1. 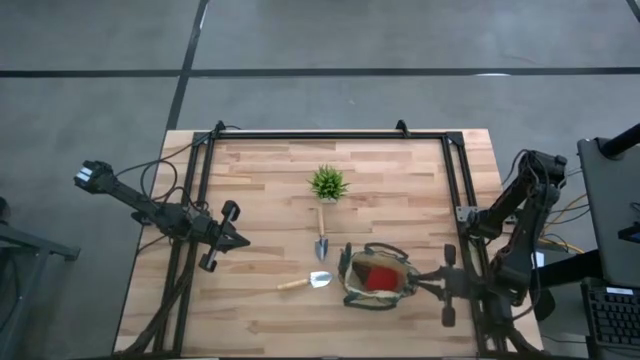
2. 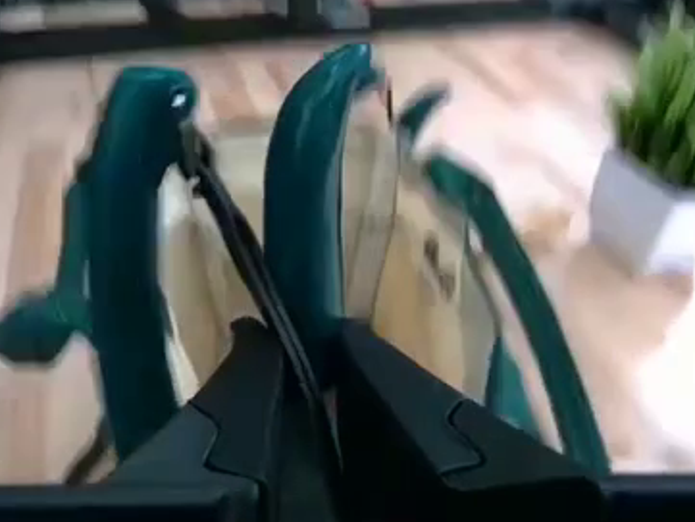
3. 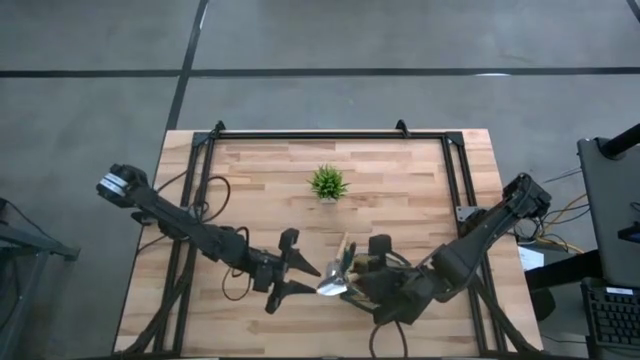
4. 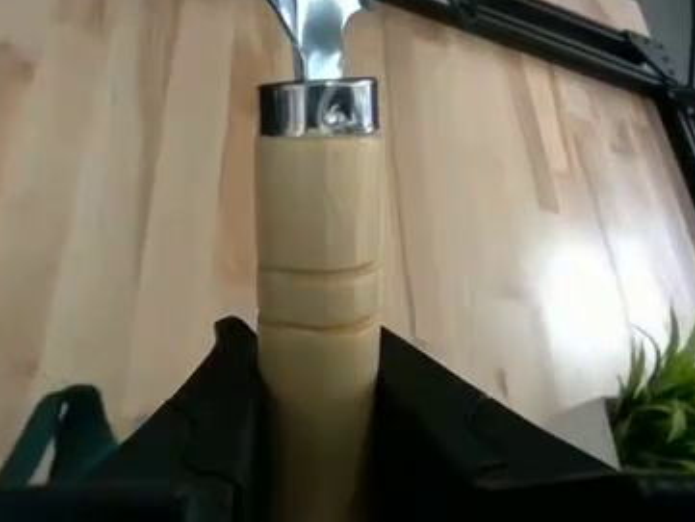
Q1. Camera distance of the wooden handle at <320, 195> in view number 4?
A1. 79 millimeters

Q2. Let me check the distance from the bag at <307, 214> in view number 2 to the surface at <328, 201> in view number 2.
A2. 4 millimeters

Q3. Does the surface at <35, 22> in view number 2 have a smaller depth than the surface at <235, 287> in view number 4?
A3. no

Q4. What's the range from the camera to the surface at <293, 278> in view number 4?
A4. 80 millimeters

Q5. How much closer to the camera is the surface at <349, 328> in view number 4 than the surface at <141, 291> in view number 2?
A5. 31 millimeters

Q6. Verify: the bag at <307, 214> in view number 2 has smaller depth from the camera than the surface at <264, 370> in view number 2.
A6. no

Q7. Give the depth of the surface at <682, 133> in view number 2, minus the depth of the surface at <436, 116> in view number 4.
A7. -180 millimeters

